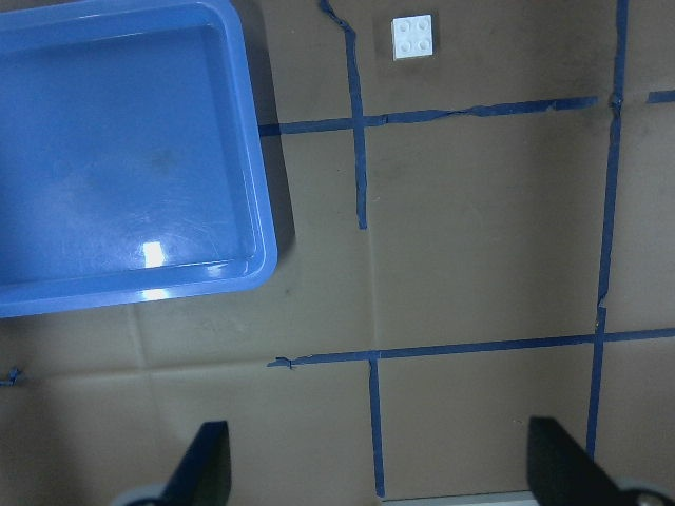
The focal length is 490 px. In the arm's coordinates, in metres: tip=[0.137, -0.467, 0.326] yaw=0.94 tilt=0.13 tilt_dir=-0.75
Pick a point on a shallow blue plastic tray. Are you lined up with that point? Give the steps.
Shallow blue plastic tray: pixel (134, 200)
Where the gripper would land: (357, 237)
Offset right in the image: about -0.215 m
Offset up in the image: about 0.041 m
Image right, in the arm's axes = (cos(yaw), sin(yaw)) = (cos(0.94), sin(0.94)) = (0.590, 0.808)
Image up, in the arm's axes = (-sin(yaw), cos(yaw)) = (-0.808, 0.590)
Move = offset right * image right + offset up * image up = -0.215 * (0.590, 0.808) + 0.041 * (-0.808, 0.590) = (-0.160, -0.150) m
New position = tip + move = (0.137, -0.467) + (-0.160, -0.150) = (-0.023, -0.617) m
Length of the move = sqrt((-0.160)^2 + (-0.150)^2) = 0.219 m
Lined up (within 0.02 m)? 0.219 >= 0.02, so no
